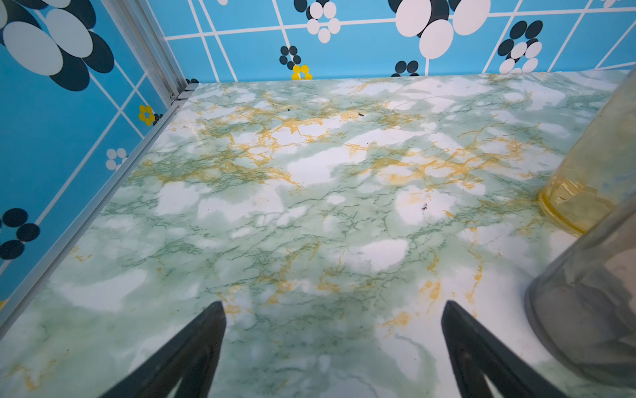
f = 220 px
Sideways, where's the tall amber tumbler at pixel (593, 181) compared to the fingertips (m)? It comes to 0.19 metres to the right.
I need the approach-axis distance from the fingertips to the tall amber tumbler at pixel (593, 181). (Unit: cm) Something like 8 centimetres.
